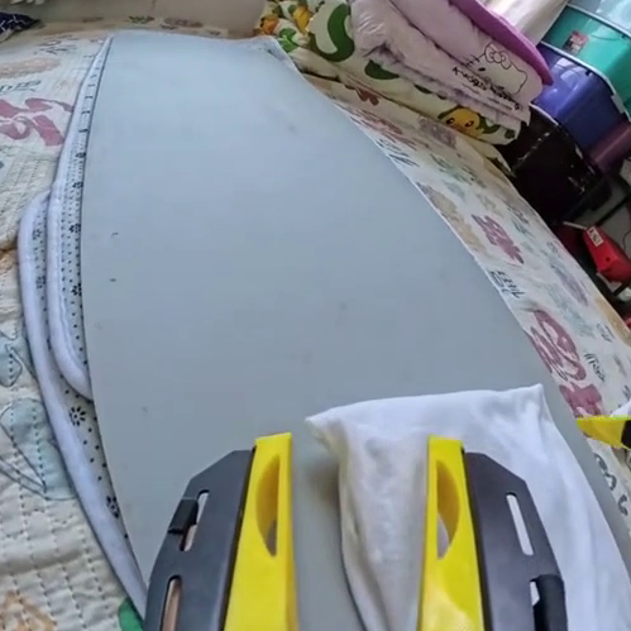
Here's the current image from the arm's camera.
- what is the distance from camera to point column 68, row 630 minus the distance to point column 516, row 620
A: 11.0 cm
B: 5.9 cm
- B: 5.9 cm
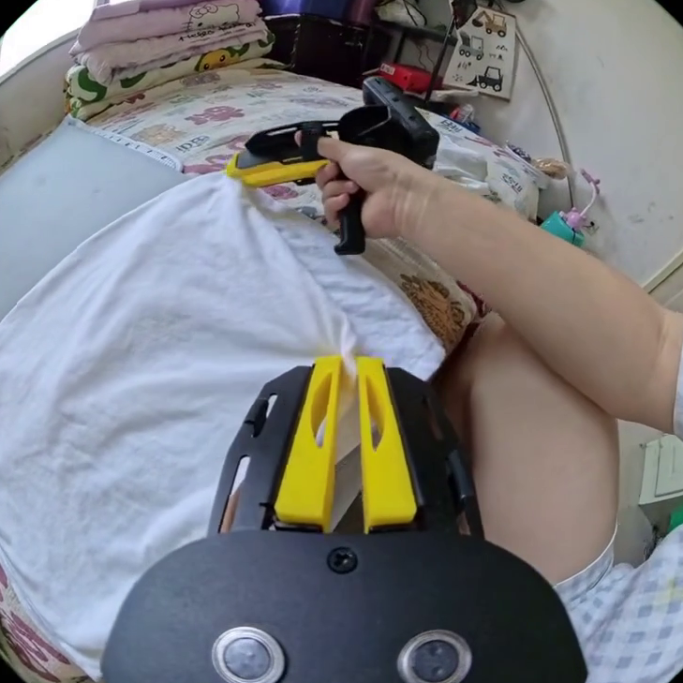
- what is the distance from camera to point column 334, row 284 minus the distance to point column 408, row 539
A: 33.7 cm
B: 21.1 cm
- B: 21.1 cm
